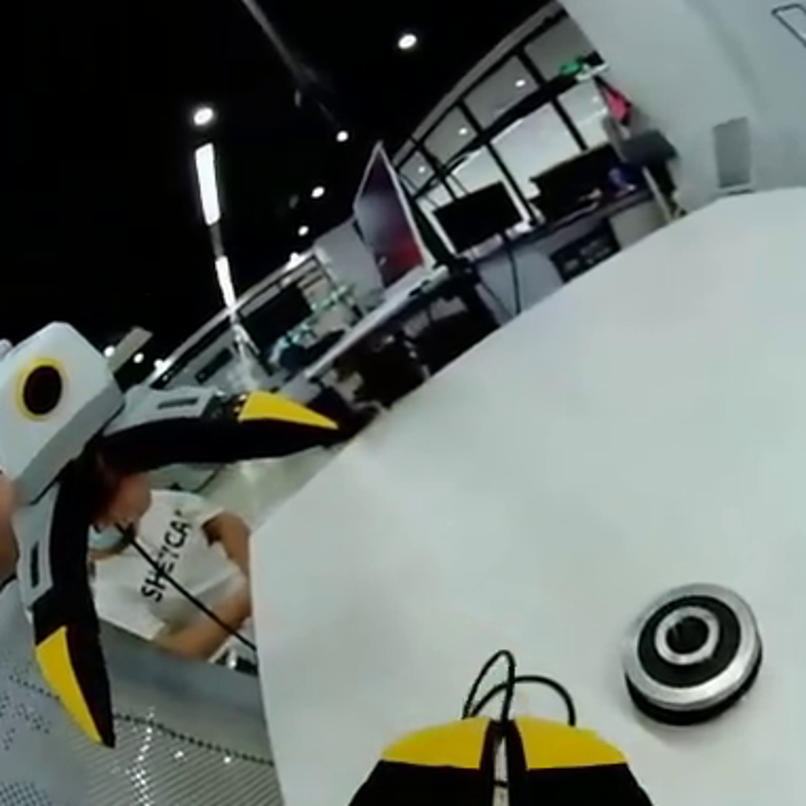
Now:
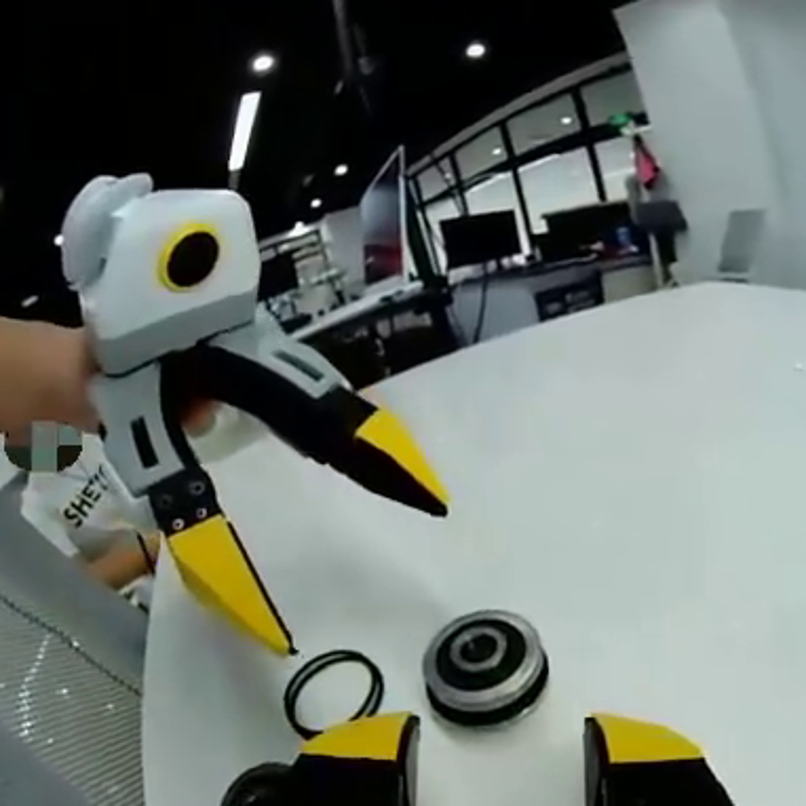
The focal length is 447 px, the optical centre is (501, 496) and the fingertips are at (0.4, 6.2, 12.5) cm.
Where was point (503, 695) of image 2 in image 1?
[724, 688]
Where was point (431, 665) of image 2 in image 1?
[634, 663]
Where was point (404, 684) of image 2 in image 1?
[589, 694]
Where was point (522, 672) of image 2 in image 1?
[740, 657]
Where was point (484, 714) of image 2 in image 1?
[701, 710]
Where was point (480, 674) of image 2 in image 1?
[694, 666]
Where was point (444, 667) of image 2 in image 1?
[650, 664]
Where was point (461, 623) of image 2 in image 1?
[657, 607]
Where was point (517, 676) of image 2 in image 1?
[737, 663]
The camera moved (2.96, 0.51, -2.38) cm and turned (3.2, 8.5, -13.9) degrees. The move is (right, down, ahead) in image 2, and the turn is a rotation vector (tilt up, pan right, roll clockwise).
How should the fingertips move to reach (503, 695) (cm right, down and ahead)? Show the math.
In image 1: (724, 688)
Lens distortion: too large to triangulate
Estimated depth ≈ 12.9 cm
Right of the camera ≈ 0.1 cm
Down from the camera ≈ 6.2 cm
From the fingertips = (right, down, depth) - fingertips = (0.1, 6.2, 12.9) - (0.4, 6.2, 12.5) = (-0.3, 0.0, 0.4) cm
Between the fingers? yes
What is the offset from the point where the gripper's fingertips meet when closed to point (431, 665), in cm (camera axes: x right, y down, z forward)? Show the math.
In image 1: (634, 663)
Lens distortion: too large to triangulate
Estimated depth ≈ 14.3 cm
Right of the camera ≈ -2.4 cm
Down from the camera ≈ 5.8 cm
From the fingertips = (right, down, depth) - fingertips = (-2.4, 5.8, 14.3) - (0.4, 6.2, 12.5) = (-2.8, -0.4, 1.8) cm
Between the fingers? no
